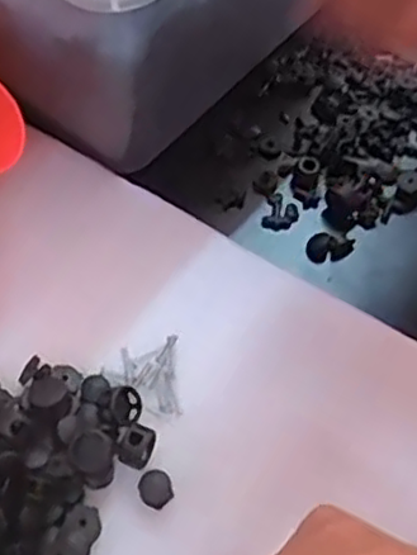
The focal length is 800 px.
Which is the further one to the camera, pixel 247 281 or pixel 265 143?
pixel 265 143

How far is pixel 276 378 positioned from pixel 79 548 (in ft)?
0.371

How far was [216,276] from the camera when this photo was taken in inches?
15.52

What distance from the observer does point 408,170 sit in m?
0.445

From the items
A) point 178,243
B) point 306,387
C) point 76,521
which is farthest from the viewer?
point 178,243

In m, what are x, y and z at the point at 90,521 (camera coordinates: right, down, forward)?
(-0.046, 0.094, 0.318)

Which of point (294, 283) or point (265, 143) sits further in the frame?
point (265, 143)

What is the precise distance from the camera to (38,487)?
30.9 centimetres

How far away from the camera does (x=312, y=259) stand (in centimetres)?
41.3

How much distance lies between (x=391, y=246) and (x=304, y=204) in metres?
0.049

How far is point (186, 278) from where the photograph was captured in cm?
39.4

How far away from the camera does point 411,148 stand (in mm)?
456

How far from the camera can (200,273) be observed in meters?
0.395

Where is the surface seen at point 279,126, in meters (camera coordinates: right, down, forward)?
(0.041, -0.088, 0.460)

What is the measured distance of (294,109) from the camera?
467mm

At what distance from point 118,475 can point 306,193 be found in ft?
0.604

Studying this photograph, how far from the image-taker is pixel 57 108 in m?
0.424

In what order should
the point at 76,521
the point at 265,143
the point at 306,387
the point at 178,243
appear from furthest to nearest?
1. the point at 265,143
2. the point at 178,243
3. the point at 306,387
4. the point at 76,521

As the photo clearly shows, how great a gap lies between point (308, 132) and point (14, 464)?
0.828ft

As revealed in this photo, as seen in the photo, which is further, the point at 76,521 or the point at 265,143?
the point at 265,143

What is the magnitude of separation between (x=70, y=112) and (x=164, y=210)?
0.074 m

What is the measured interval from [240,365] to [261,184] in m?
0.114

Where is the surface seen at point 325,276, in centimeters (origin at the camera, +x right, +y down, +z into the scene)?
(5.8, -0.1, 40.9)
